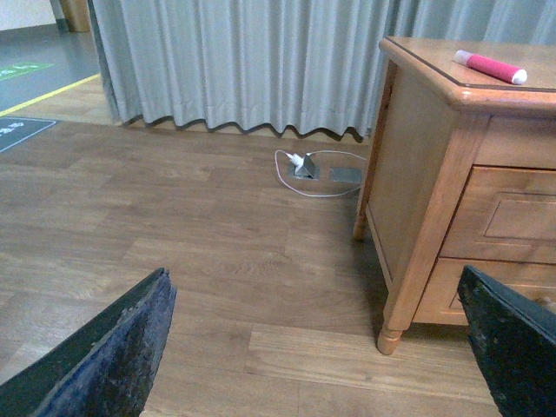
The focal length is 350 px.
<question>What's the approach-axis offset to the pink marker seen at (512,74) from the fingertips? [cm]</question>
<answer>32.2 centimetres more.</answer>
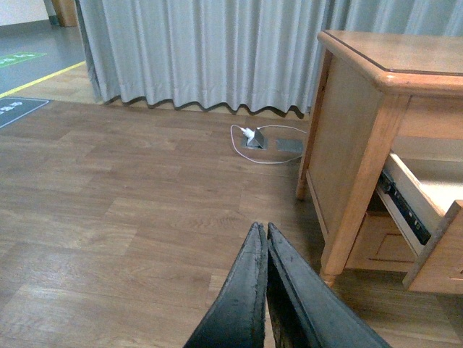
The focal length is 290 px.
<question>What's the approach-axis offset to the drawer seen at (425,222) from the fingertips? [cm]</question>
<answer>20.6 centimetres more.</answer>
